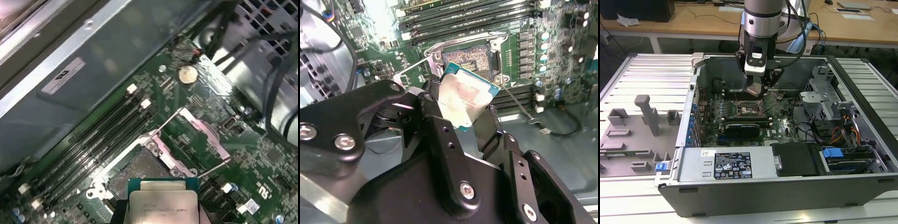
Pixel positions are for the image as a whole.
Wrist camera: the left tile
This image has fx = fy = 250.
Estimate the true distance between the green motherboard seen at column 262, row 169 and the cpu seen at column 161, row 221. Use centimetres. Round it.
Around 15 cm.

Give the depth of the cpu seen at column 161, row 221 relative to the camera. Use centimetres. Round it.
Around 15 cm.

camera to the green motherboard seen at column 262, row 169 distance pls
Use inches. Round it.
Around 10 in.

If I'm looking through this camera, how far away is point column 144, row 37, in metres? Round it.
Around 0.21 m.

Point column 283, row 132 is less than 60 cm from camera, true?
Yes.

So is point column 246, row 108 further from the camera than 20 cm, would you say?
Yes.

